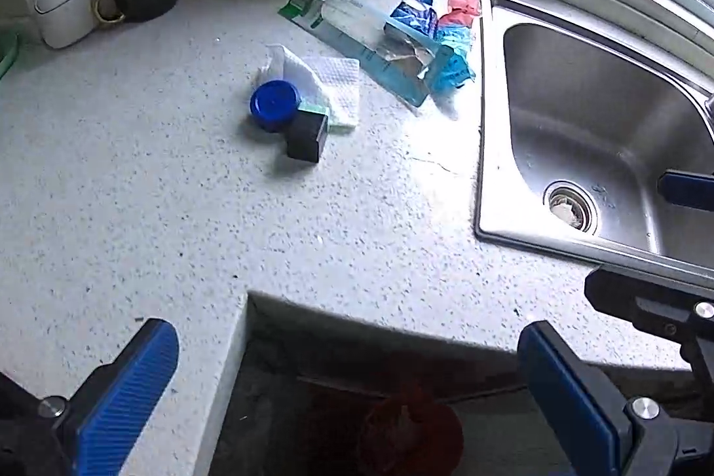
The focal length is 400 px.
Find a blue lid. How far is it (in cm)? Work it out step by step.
Location: (274, 102)
Edge pixels: (256, 121), (293, 85)
Apparent size = sqrt((293 - 256)**2 + (121 - 85)**2) = 52 px
Actual size ~ 4.4 cm
Depth = focal length * actual size / apparent size = 400 * 4.4 / 52 = 33.8 cm
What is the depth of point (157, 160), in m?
0.320
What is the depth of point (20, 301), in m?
0.243
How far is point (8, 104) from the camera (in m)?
0.345
